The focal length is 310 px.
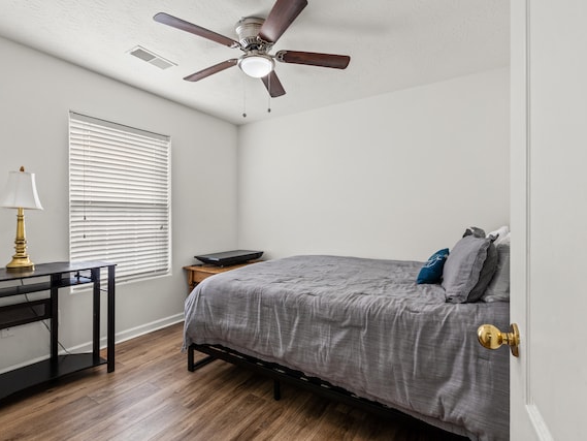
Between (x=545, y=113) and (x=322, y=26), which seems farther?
(x=322, y=26)

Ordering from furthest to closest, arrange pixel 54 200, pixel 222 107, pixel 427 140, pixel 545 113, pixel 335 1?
pixel 222 107, pixel 427 140, pixel 54 200, pixel 335 1, pixel 545 113

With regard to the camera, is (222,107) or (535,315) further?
(222,107)

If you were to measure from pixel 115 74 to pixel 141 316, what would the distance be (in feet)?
7.97

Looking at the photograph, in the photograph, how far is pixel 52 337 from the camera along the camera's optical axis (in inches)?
100

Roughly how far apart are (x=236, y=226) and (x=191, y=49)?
99.6 inches

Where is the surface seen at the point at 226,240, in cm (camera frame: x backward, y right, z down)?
(-438, -94, 27)

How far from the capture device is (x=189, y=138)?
3823 mm

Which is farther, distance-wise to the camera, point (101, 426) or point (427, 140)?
point (427, 140)

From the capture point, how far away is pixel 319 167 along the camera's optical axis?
388cm

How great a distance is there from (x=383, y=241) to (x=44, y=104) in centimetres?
339

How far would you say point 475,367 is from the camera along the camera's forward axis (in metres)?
1.39

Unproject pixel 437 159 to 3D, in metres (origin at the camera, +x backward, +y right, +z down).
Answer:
(-3.15, 1.47, -0.62)

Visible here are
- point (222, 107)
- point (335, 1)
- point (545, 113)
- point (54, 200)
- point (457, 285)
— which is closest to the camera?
point (545, 113)

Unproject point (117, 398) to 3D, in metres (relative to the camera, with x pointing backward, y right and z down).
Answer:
(-2.14, -1.21, 1.21)

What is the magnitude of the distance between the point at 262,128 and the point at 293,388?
10.8 feet

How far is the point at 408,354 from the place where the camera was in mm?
1550

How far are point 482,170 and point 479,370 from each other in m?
2.16

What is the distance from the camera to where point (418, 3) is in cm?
199

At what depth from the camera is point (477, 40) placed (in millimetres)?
2394

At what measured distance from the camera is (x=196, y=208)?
3924 millimetres

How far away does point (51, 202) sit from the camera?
264cm

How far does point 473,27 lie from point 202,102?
2751 millimetres
